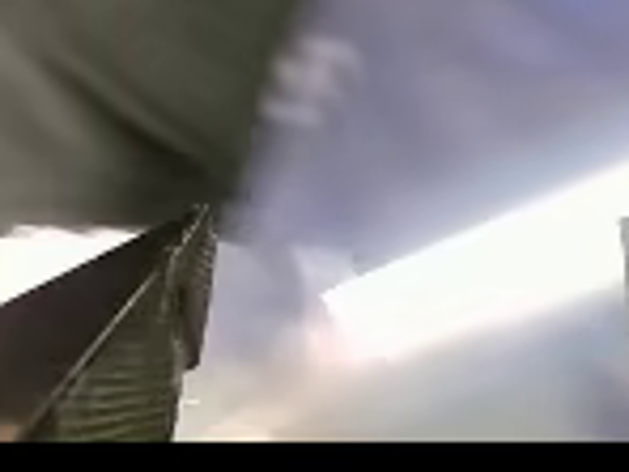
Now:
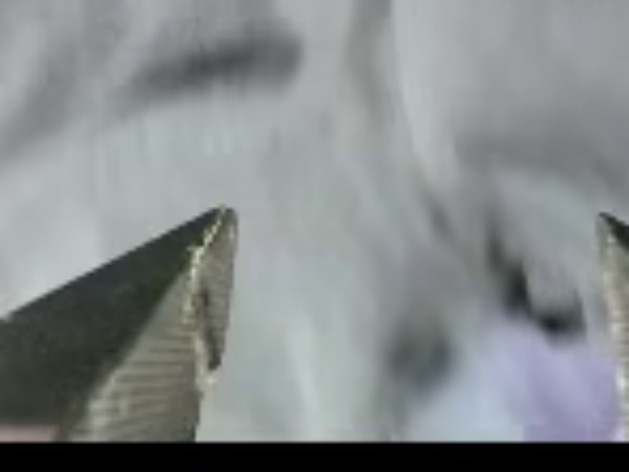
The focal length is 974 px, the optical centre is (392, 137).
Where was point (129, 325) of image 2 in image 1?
on the gripper
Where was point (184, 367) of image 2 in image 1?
on the gripper
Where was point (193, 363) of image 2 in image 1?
on the gripper
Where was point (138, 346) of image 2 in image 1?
on the gripper
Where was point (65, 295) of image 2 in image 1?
on the gripper
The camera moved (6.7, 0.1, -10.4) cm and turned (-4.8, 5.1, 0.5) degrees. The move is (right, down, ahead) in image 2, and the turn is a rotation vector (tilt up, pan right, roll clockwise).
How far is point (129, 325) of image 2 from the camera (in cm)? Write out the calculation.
In image 1: it moves with the camera, so can't triangulate
Depth: about 12.2 cm
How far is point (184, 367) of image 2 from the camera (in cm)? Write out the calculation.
In image 1: it moves with the camera, so can't triangulate
Depth: about 14.5 cm
